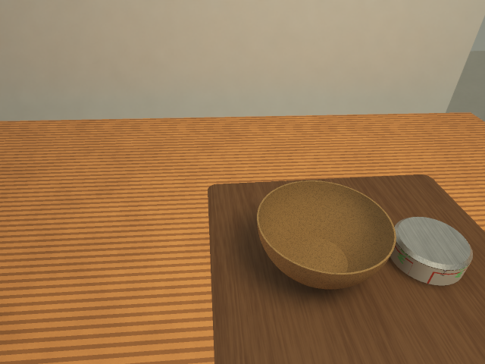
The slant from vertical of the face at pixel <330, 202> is 23°.
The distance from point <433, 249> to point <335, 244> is 108 millimetres.
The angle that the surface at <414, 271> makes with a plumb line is 0°.
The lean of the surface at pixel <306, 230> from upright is 47°.
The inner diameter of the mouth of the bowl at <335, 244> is 144 millimetres.
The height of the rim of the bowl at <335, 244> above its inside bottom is 63 millimetres.
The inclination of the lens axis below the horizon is 36°.
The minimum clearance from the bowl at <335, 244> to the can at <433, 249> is 25 millimetres.
